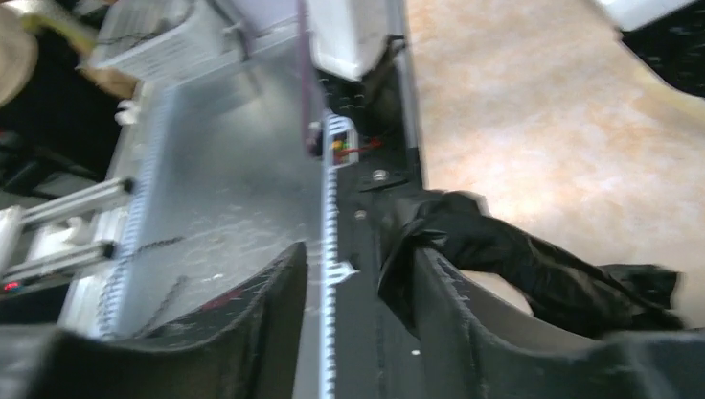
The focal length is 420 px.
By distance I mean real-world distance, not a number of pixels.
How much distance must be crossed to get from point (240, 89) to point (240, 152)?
146 mm

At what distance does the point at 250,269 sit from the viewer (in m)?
0.118

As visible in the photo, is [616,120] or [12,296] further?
[12,296]

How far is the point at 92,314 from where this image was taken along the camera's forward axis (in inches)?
25.54

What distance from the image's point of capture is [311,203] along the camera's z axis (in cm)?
54.2

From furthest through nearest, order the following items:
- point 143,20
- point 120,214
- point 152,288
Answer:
point 143,20 > point 120,214 > point 152,288

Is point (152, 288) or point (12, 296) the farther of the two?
point (12, 296)

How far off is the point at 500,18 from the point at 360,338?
446 mm

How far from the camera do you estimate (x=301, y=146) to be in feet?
1.968

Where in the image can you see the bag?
(539, 268)

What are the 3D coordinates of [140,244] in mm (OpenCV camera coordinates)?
(-335, 70, 668)

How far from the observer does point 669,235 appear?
13.66 inches

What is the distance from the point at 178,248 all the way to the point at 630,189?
57.8 centimetres

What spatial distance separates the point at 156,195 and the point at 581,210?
0.634 meters

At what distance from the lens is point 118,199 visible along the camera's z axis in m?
0.755

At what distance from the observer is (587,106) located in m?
0.433

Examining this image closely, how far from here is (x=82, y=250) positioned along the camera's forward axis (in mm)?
715

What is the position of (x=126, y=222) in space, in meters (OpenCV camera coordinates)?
(-0.379, 0.039, 0.711)
